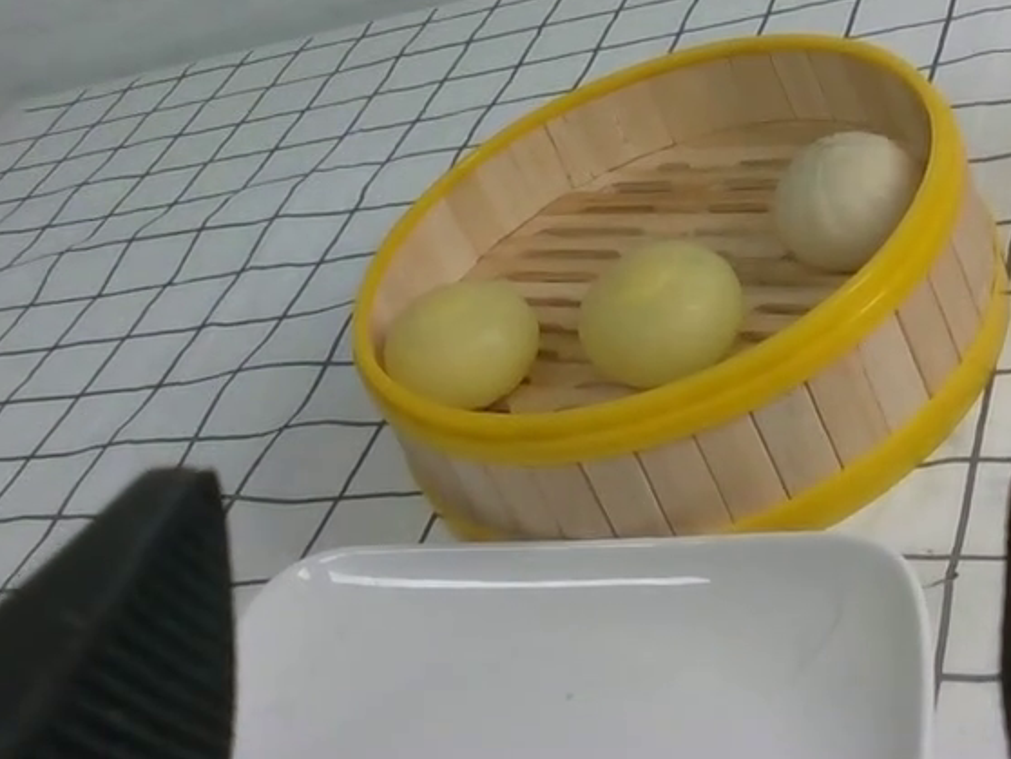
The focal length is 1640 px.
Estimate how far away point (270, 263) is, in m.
0.828
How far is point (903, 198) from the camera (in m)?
0.546
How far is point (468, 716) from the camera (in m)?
0.490
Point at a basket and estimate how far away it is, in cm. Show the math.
Location: (731, 459)
Edges: (393, 428), (980, 197)
Apparent size = √((980 − 393)² + (428 − 197)²) = 631 px
True size ≈ 20.4 cm
Depth = focal length × true size / apparent size = 1640 × 20.4 / 631 = 53.0 cm
